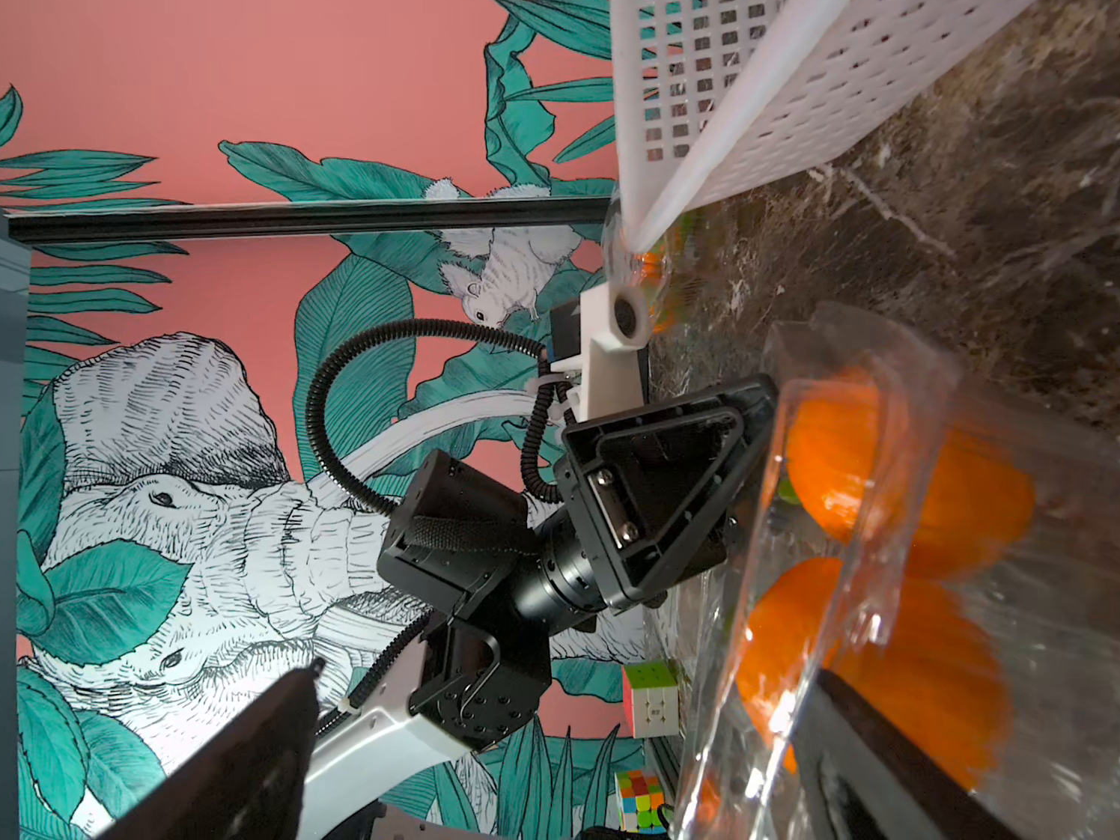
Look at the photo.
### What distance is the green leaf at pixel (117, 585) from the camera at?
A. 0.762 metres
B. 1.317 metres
A. 0.762 metres

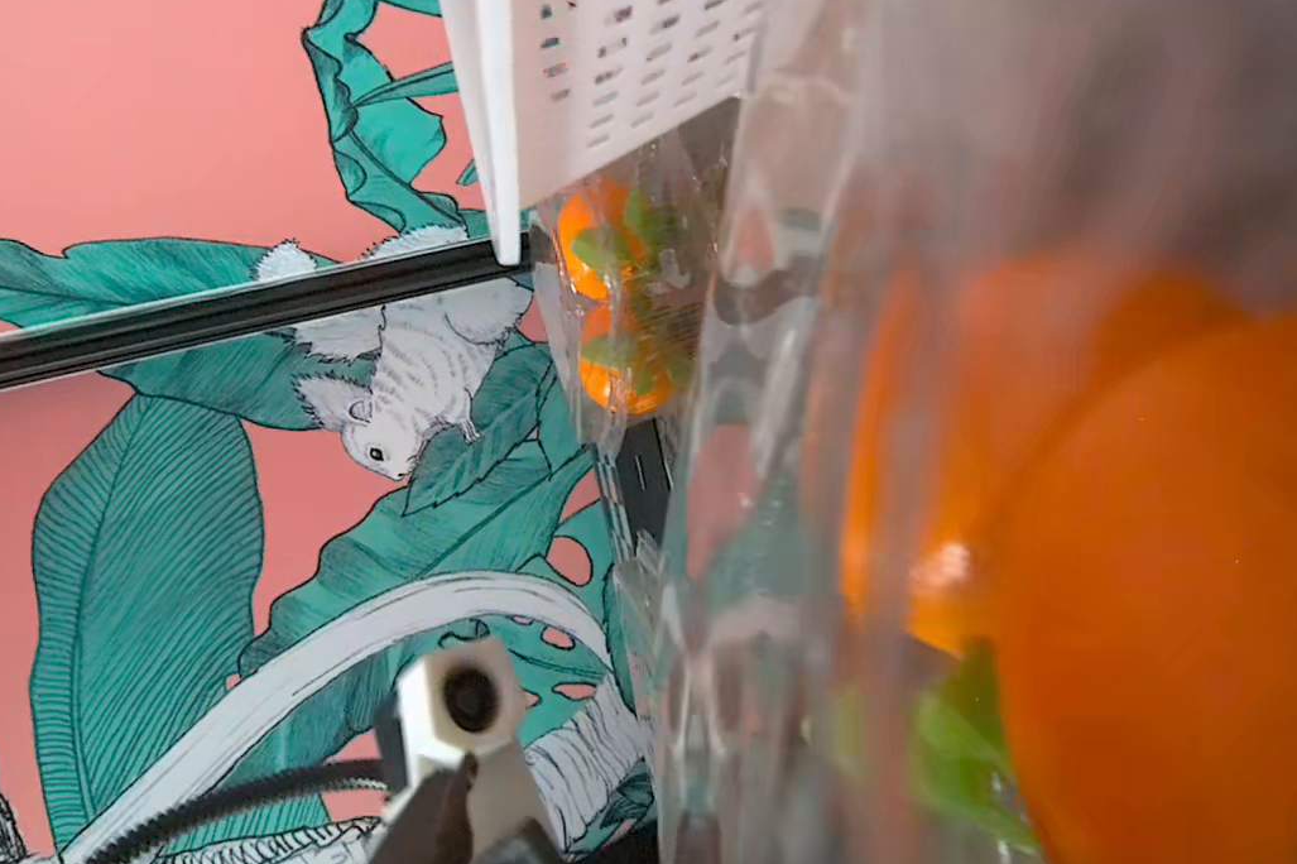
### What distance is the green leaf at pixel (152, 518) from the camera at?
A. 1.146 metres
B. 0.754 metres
B. 0.754 metres

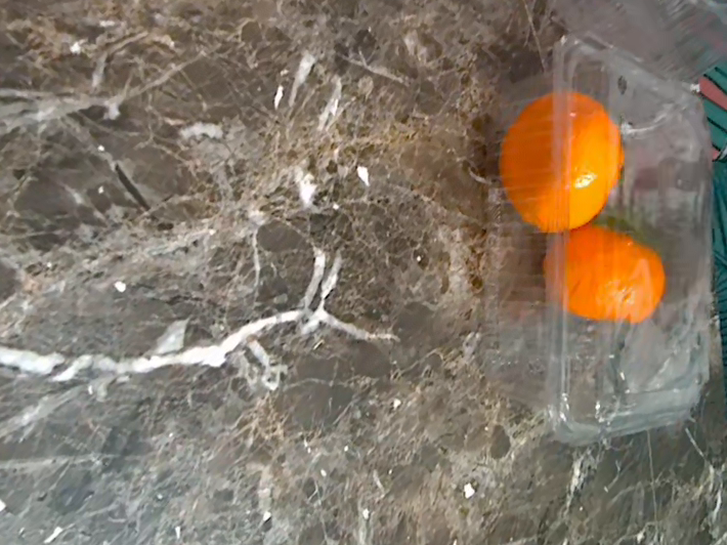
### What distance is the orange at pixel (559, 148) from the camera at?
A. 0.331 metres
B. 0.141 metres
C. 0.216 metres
A. 0.331 metres

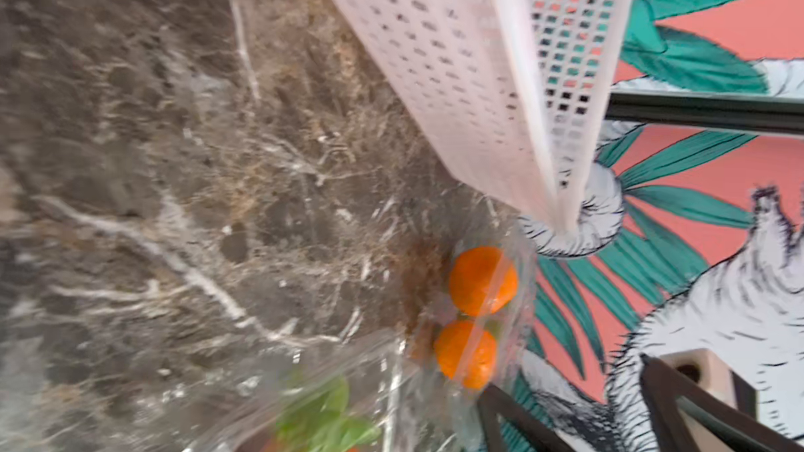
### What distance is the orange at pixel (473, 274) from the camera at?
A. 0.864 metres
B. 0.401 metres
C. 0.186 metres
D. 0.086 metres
B. 0.401 metres

